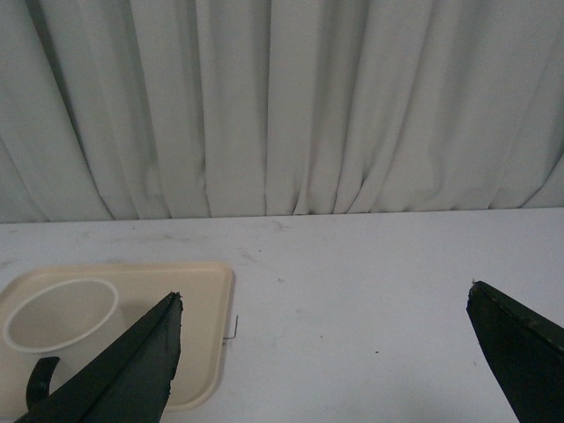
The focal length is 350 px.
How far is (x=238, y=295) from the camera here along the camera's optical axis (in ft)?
1.579

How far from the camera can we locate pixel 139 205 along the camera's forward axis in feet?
2.043

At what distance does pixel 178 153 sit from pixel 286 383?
372 millimetres

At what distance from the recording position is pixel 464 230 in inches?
24.32

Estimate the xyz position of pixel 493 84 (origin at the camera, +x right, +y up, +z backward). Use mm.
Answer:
(313, 195, -514)

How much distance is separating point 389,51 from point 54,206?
23.84 inches

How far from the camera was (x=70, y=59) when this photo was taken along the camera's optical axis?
1.573ft

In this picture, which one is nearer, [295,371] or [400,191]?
[295,371]

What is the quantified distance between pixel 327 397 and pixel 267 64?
0.428m

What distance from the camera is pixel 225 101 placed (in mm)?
510

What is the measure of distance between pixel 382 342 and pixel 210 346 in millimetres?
202

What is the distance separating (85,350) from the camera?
1.016 feet

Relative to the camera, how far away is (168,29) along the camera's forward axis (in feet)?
1.474

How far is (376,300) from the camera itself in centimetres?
47.3

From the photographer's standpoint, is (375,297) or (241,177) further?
(241,177)

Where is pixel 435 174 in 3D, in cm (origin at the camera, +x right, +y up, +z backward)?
(26.7, 7.3, -60.9)

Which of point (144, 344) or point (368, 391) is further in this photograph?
point (368, 391)

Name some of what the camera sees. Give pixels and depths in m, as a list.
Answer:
- plate (198, 335): 0.416 m
- mug (61, 312): 0.366 m
